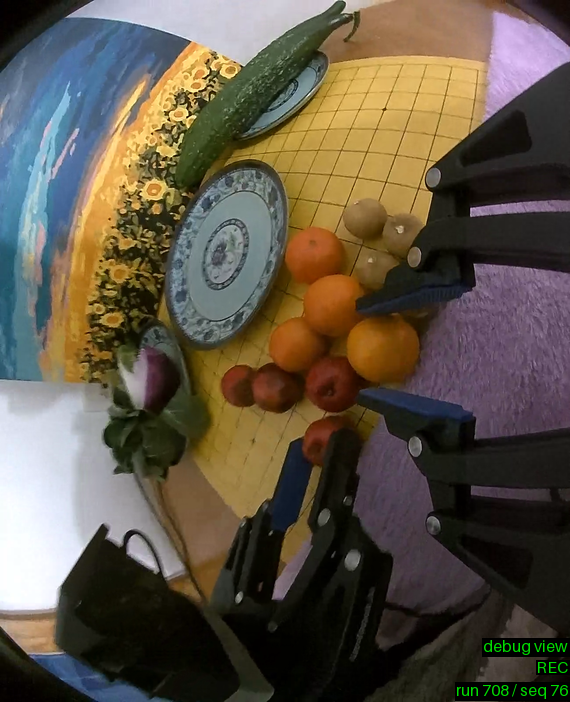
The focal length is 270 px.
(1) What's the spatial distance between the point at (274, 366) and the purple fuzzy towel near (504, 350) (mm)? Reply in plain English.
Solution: Best guess: 134 millimetres.
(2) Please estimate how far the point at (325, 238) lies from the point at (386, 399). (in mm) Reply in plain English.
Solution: approx 96 millimetres
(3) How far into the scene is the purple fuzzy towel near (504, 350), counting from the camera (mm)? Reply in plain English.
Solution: Maybe 99 millimetres.
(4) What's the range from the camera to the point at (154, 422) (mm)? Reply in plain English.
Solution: Maybe 233 millimetres.
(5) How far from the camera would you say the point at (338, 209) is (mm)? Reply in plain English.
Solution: About 163 millimetres from the camera.
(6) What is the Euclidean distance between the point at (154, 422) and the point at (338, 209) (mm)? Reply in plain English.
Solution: Somewhere around 246 millimetres.
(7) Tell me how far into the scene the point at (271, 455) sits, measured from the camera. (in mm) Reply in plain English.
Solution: The depth is 200 millimetres.
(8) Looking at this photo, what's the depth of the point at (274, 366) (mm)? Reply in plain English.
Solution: The point at (274, 366) sits about 172 millimetres away.
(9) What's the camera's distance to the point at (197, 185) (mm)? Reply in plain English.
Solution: It's 282 millimetres away.
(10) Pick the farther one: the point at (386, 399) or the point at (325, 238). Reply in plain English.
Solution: the point at (325, 238)
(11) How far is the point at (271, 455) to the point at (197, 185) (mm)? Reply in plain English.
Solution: My estimate is 320 millimetres.
